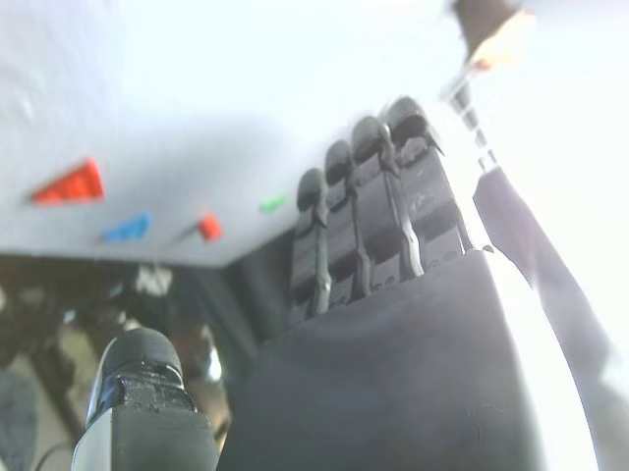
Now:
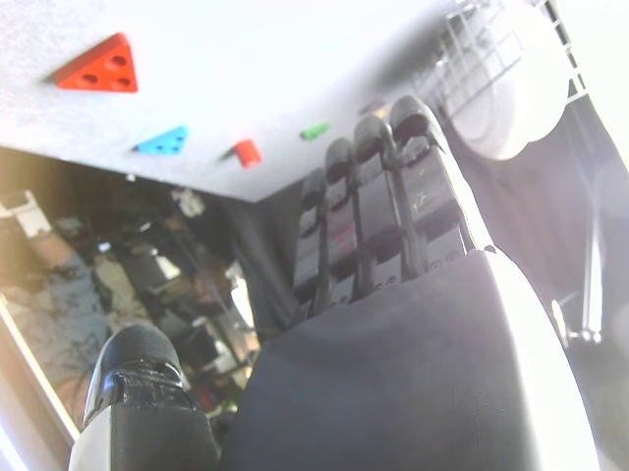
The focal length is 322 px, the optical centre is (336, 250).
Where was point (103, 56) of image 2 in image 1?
[73, 175]
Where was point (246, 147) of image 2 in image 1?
[207, 223]
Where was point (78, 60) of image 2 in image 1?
[51, 182]
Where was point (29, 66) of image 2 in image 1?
[10, 191]
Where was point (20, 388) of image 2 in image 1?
out of view
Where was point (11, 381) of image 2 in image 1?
out of view
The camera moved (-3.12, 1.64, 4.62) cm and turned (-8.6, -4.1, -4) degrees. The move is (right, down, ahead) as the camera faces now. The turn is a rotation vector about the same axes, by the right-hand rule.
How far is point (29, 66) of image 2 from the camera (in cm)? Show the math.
In image 1: (10, 191)
Lens distortion: too large to triangulate
Estimated depth ≈ 17.8 cm
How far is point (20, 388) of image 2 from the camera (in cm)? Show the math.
In image 1: out of view, so can't triangulate
Estimated depth ≈ 38.6 cm
